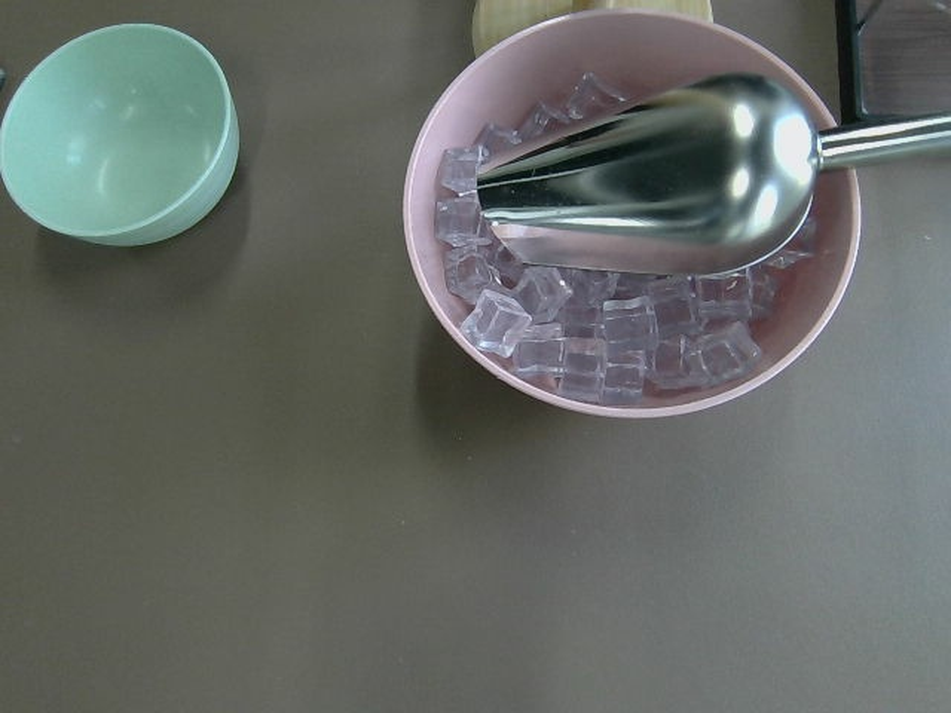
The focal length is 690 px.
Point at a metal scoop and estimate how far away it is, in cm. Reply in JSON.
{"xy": [654, 155], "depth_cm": 29.4}
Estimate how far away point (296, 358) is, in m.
0.396
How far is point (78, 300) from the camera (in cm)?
41.6
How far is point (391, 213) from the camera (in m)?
0.415
